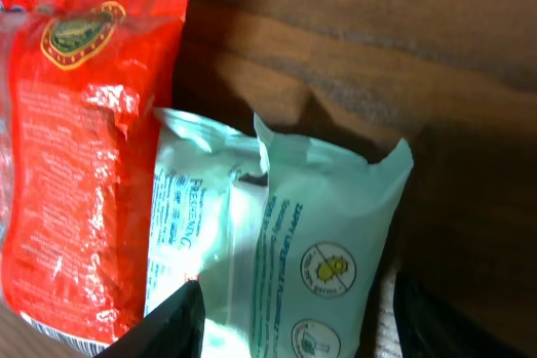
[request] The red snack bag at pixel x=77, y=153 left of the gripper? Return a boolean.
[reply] true
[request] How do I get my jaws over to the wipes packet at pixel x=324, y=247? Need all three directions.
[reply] right: 0.8 centimeters, up: 2.5 centimeters and back: 0.7 centimeters
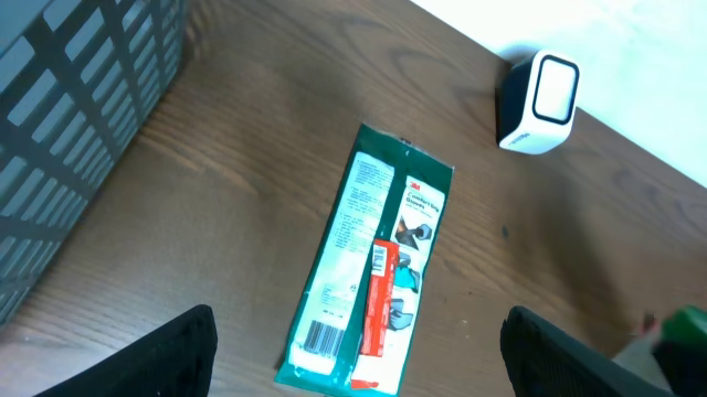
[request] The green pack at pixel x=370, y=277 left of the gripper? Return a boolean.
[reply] false
